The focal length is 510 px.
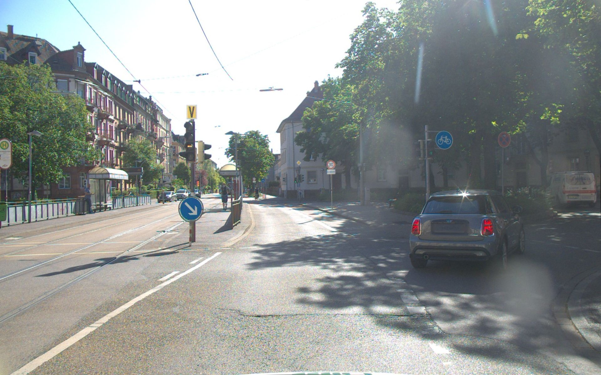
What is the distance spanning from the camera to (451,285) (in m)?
7.98

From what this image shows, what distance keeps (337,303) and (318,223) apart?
1476cm

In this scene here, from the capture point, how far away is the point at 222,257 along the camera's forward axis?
11380 mm

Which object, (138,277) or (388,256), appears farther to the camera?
(388,256)

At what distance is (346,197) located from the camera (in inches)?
1789

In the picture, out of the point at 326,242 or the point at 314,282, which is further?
the point at 326,242

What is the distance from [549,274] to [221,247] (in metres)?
7.66

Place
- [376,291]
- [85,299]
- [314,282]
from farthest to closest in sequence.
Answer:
[314,282], [376,291], [85,299]

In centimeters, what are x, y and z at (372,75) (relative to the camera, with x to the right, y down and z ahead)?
(279, -431, 2091)

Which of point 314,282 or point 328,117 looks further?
point 328,117

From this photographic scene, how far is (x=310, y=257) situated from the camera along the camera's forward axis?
11.2 m

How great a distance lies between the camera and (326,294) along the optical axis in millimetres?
7237

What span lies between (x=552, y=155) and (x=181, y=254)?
46.1 metres

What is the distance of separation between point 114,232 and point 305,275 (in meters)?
11.8

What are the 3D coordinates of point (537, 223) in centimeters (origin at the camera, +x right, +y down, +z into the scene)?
(875, 142, 1905)

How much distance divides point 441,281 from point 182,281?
4.27 metres

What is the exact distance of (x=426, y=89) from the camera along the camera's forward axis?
20722 mm

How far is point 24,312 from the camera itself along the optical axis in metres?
6.51

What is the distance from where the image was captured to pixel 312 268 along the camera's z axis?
9566 millimetres

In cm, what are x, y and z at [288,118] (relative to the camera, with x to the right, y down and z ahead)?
(-242, -879, 7025)

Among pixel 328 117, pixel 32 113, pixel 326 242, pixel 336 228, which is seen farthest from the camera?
pixel 328 117

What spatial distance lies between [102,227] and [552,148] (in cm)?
4289

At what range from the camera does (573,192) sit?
28665 millimetres
